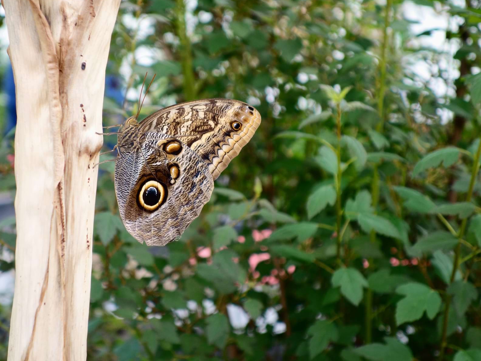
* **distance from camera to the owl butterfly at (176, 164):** 33.6 cm
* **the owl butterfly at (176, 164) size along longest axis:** 9.6 cm
